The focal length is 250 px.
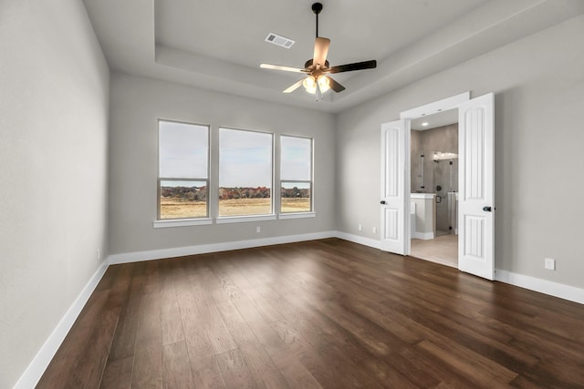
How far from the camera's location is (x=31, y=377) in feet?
4.91

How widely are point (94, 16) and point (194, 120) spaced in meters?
1.97

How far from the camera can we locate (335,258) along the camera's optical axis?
4344mm

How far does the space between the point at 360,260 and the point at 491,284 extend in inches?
67.4

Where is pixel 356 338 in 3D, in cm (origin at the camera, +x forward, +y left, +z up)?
(201, -51, -114)

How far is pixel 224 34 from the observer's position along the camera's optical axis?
139 inches

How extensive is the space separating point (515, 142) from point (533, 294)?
181 cm

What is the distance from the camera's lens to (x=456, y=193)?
705cm

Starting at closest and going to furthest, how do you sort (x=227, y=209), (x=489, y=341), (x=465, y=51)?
(x=489, y=341), (x=465, y=51), (x=227, y=209)

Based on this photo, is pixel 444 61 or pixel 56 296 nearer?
pixel 56 296

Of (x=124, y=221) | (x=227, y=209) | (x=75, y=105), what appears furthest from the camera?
(x=227, y=209)

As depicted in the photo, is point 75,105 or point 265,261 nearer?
point 75,105

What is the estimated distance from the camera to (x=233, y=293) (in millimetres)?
2887

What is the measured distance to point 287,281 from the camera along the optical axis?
330cm

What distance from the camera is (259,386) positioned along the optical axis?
152 cm

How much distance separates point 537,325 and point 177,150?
16.8 feet

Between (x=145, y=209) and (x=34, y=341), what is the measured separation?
2.81 meters

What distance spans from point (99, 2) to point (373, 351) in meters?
4.00

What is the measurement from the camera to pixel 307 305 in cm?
260

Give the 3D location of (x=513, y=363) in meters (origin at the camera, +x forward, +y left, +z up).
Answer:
(1.71, -1.48, -1.14)

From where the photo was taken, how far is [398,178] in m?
4.60

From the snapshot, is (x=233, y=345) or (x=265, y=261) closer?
(x=233, y=345)

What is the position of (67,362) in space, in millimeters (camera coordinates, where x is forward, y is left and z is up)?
(1746, 1543, -1152)
